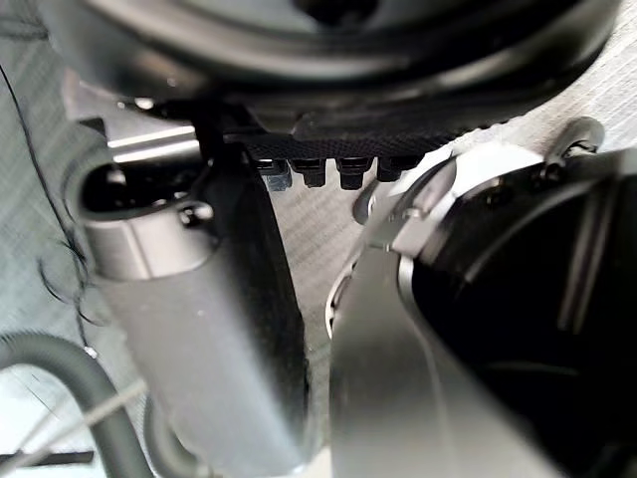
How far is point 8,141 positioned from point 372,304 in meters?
0.920

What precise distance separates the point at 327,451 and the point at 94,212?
79 mm

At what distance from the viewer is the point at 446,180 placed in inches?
5.14

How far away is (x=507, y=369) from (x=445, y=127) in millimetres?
56

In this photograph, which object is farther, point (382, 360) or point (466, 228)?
point (466, 228)

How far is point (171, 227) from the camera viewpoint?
0.044 meters

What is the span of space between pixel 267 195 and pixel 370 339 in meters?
0.042

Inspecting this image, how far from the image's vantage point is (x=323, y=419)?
3.23 inches

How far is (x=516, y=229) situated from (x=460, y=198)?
25mm

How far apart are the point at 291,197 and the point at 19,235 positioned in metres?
0.673

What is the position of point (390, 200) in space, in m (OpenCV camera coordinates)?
(0.030, -0.020, 0.137)

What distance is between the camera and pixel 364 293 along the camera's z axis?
0.281ft

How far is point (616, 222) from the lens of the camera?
9.3 centimetres

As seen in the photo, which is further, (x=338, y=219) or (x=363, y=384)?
(x=338, y=219)

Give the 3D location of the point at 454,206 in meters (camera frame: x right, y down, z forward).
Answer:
(0.053, -0.015, 0.122)

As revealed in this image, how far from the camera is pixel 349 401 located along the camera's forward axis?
0.219ft

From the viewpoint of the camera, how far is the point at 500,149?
0.484 feet

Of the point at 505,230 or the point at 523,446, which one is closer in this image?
the point at 523,446

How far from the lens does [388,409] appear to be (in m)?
0.059

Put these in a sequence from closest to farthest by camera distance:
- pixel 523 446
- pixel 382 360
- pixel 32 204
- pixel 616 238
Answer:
pixel 523 446, pixel 382 360, pixel 616 238, pixel 32 204

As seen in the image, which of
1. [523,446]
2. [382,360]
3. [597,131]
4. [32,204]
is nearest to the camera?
[523,446]

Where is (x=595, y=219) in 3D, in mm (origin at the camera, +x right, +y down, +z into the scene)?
(88, -8, 97)

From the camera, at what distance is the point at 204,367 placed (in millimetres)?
54
